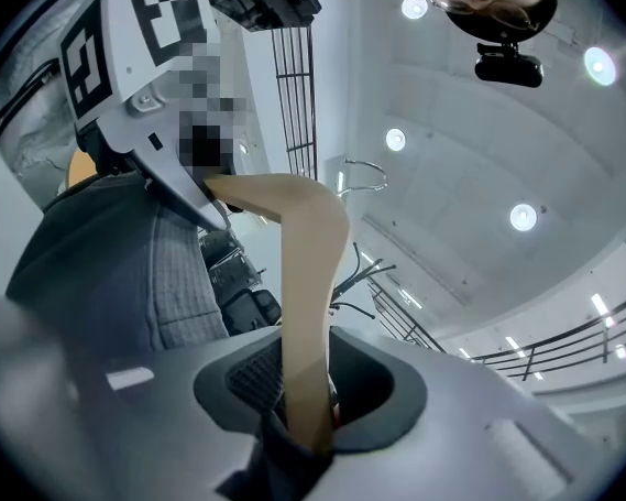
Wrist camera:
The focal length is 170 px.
What depth does the camera see the spot at pixel [420, 162] at, in feet? Digits only. 11.6
What depth does the camera see the spot at pixel [463, 236] at, in feet? Digits only. 12.0
What depth does the camera see the spot at pixel [200, 192] at, in feet? Digits only. 0.4
